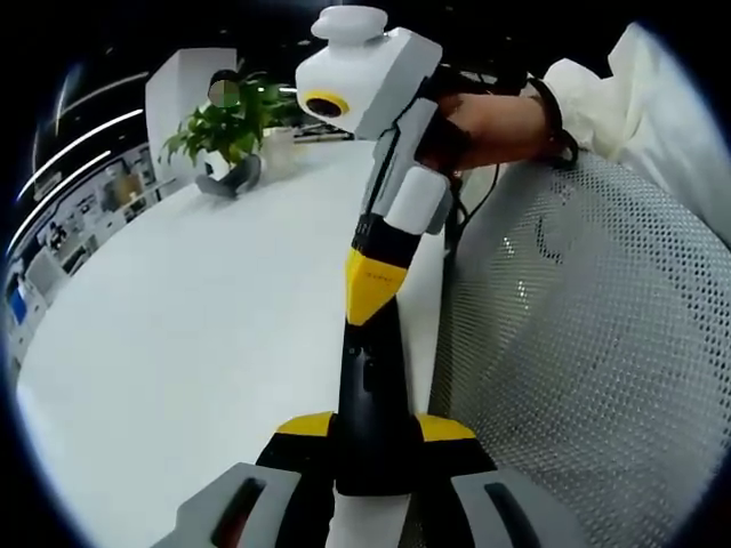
| the surface at (171, 259) distance from lens (mm) | 265 |
| the surface at (473, 359) depth from viewpoint (mm) | 146 |
| farther object (the surface at (307, 434) | the surface at (246, 268)) | surface at (246, 268) |
| depth to the surface at (275, 414) (mm) | 123 |
| more distant: the surface at (229, 287) or the surface at (529, 295) | surface at (229, 287) |
| distance the surface at (529, 295) to the surface at (275, 414) (mm) | 169 |
| distance between the surface at (229, 287) and the surface at (171, 259) (mm) | 175 |
